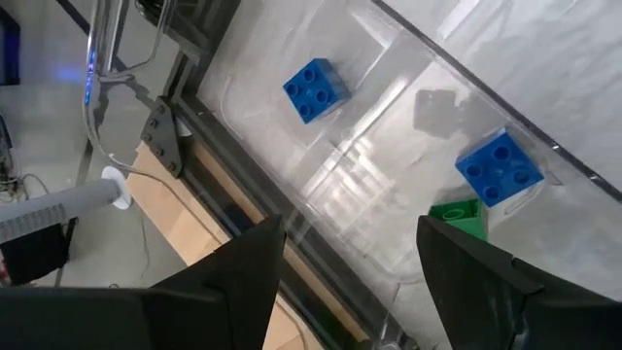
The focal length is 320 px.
From where this photo was taken, how far away is the point at (458, 308), in centimeters?
Answer: 7.9 cm
Estimate the real-world distance between the point at (441, 238) and the point at (458, 308). Answer in centimeters.
Answer: 1.8 cm
dist the point at (302, 296) to the point at (403, 311), in centimeters?
Answer: 8.7 cm
Checking: how far is the point at (479, 310) from my camera right now, in centimeters?
Answer: 7.0 cm
How far is the point at (7, 119) located from the point at (479, 310), in centimeters?
Answer: 398.1 cm
